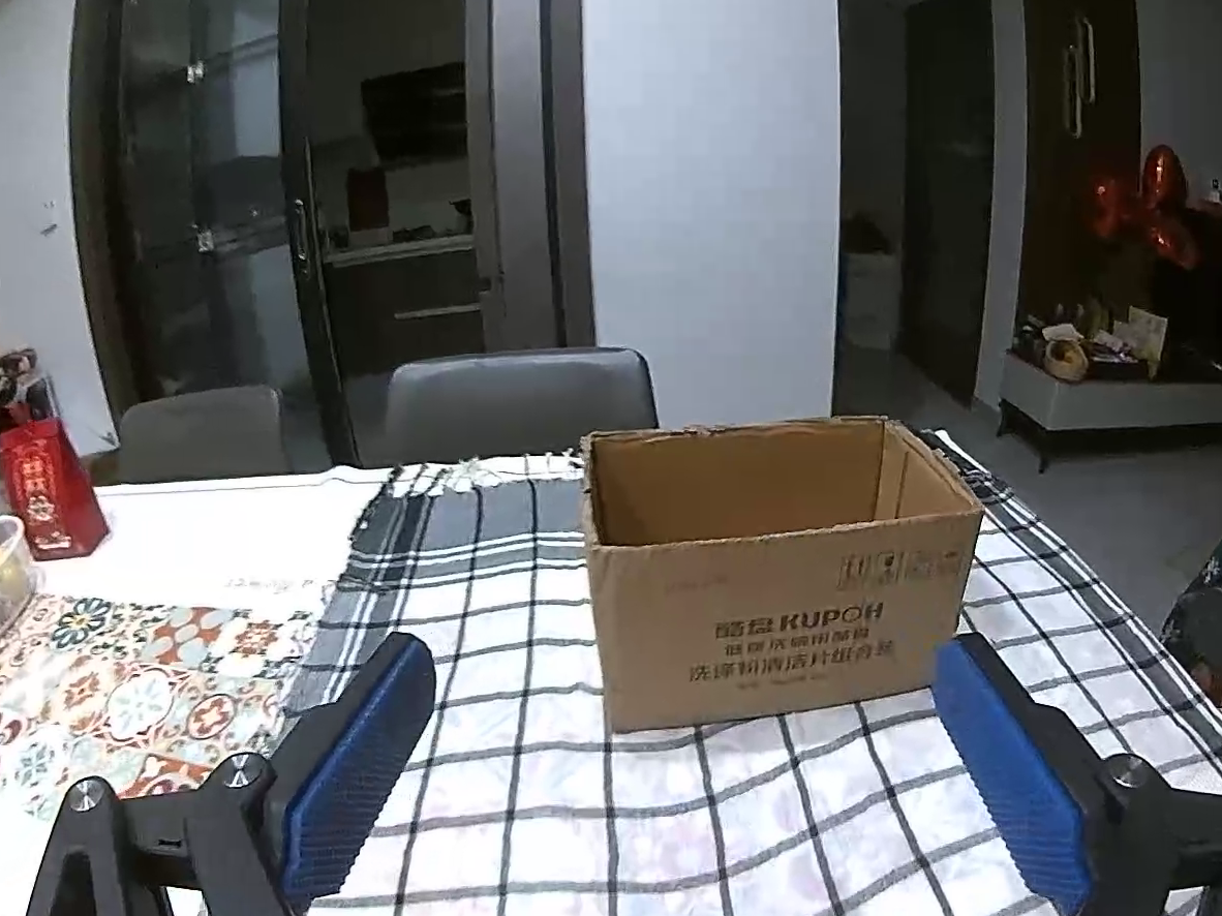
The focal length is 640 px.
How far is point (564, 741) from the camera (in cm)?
38.1
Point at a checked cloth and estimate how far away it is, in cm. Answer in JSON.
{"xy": [786, 908], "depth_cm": 26.9}
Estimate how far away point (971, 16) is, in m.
2.173
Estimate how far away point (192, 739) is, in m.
0.339
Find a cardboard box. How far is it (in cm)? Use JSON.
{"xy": [792, 562], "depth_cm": 33.5}
